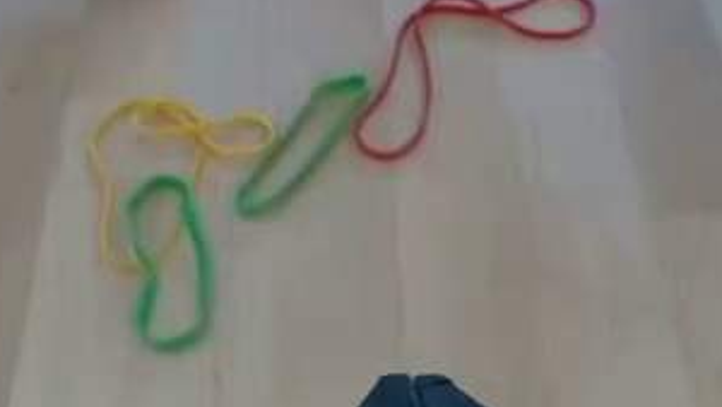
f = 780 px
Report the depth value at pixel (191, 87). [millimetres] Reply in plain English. The distance from the camera to pixel (191, 87) is 340 millimetres.
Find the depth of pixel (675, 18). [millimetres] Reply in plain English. The distance between the lens and pixel (675, 18) is 358 millimetres.
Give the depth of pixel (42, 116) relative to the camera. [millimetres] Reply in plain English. From the viewpoint of this photo, pixel (42, 116) is 333 millimetres away.
